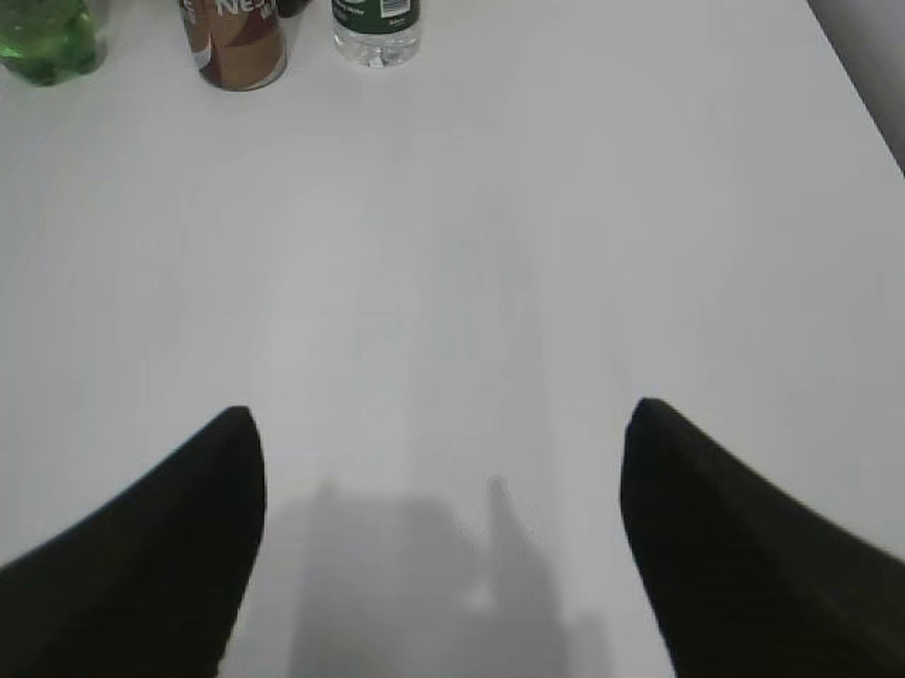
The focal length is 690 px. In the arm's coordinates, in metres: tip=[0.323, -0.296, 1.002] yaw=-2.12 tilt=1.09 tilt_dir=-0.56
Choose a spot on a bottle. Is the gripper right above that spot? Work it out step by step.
Bottle: at (375, 31)
Where the gripper would land: (442, 632)
Gap right in the picture ≈ -0.030 m
Gap up in the picture ≈ 0.277 m
Picture right, in the arm's axes = (cos(yaw), sin(yaw)) = (cos(-2.12), sin(-2.12)) = (-0.522, -0.853)
Picture up, in the arm's axes = (-sin(yaw), cos(yaw)) = (0.853, -0.522)
Move = gap right · picture right + gap up · picture up = -0.030 · (-0.522, -0.853) + 0.277 · (0.853, -0.522) = (0.252, -0.119) m
Goal = tip + move = (0.323, -0.296) + (0.252, -0.119) = (0.575, -0.415) m
Length of the move = √(0.252² + (-0.119)²) = 0.279 m
Lined up (within 0.02 m)? 0.279 ≥ 0.02, so no
